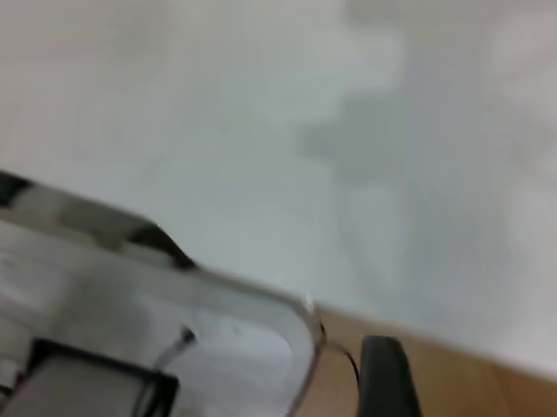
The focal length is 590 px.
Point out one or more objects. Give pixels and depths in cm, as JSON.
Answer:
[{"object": "pale grey casing", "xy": [117, 337], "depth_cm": 46.0}]

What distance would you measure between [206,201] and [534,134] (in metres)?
0.22

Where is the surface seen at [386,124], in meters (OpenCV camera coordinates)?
(0.072, -0.056, 0.396)

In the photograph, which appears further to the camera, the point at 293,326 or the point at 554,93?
the point at 293,326

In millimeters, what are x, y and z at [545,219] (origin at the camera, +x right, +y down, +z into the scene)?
(181, 7, 406)

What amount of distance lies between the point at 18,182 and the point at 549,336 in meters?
0.40

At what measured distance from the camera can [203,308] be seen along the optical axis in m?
0.45

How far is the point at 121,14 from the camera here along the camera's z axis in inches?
15.40

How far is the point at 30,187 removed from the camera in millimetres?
434

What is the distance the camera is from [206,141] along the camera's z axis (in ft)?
1.35

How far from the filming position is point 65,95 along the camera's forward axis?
0.41m

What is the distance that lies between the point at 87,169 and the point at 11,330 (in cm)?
15.0

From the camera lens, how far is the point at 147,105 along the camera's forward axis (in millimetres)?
407

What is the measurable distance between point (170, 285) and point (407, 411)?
14.35 inches

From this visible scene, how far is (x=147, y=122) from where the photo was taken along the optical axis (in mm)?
410

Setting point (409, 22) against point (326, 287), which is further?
point (326, 287)

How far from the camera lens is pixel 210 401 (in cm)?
46.9

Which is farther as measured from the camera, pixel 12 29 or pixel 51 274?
pixel 51 274
